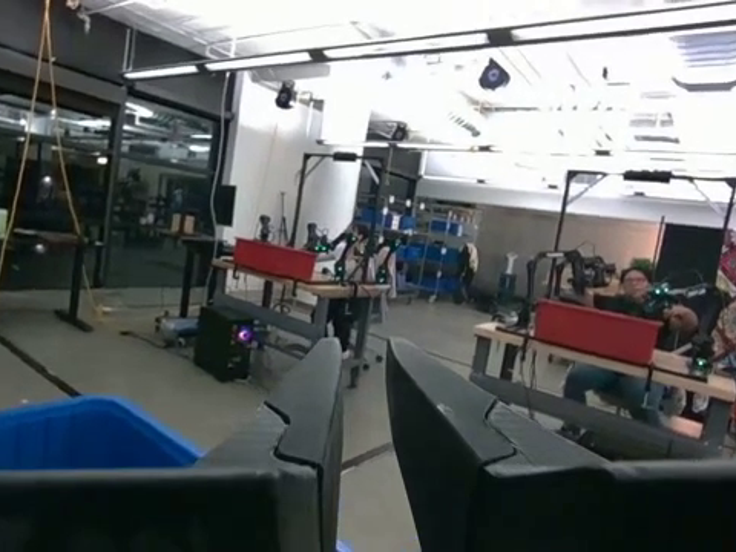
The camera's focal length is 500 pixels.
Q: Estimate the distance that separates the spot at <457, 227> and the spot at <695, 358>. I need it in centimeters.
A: Estimated: 324 centimeters.
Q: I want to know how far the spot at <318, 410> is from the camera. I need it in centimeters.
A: About 7 centimeters from the camera.
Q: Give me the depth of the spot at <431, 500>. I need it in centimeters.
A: That's 8 centimeters.
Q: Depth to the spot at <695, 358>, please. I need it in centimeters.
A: Approximately 296 centimeters.
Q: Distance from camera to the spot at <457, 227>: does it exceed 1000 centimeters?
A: no
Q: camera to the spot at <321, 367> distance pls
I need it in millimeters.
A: It's roughly 90 millimeters from the lens.
